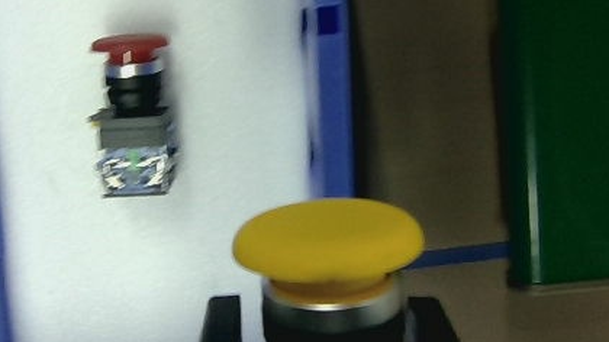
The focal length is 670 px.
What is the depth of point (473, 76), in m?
0.382
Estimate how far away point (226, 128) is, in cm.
35.8
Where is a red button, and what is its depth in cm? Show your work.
Location: (129, 48)
Opposite edges: (105, 52), (165, 46)
Span in pixels = √((165 − 105)² + (52 − 46)²) = 60 px
Actual span ≈ 2.9 cm
Depth = focal length × actual span ÷ span in pixels = 670 × 2.9 ÷ 60 = 32.4 cm
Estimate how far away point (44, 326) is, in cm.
37.1
